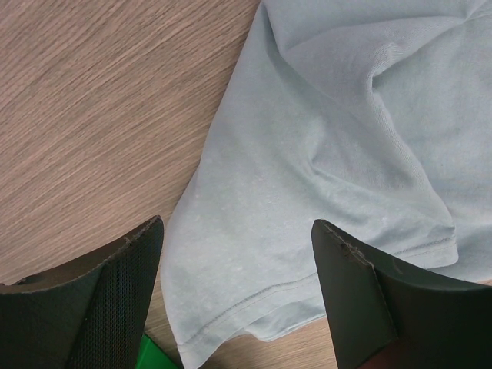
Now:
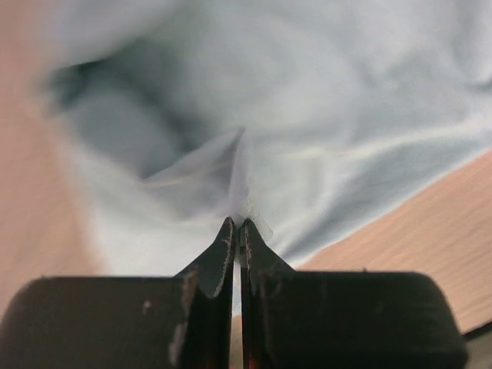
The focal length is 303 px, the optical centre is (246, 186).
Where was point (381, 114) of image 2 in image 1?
out of view
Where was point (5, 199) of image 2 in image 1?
[82, 141]
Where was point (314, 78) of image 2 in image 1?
[469, 142]
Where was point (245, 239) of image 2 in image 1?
on the gripper
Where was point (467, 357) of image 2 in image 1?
on the gripper
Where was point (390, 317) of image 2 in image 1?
on the gripper
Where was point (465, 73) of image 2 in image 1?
out of view
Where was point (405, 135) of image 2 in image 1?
out of view
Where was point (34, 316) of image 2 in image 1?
on the gripper
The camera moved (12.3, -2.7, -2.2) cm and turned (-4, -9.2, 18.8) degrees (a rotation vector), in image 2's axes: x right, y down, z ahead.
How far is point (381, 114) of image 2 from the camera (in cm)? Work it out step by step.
In image 1: out of view, so can't triangulate
Depth ≈ 21.2 cm
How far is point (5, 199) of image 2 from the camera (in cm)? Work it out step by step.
In image 1: (82, 141)
Lens distortion: small
Without the rotation = (82, 141) rotated by (4, 9.2, -18.8) degrees = (130, 168)
Shift in x = 130 − 5 = 125 px
Pixels from centre = 130 − 246 = -116 px
Depth = (focal length × move right − pixels from centre × move ahead) ÷ shift = (303 × 12.3 − (-116) × (-2.2)) ÷ 125 = (3726.9 − 255.2) ÷ 125 = 3471.7 ÷ 125 = 27.8 cm
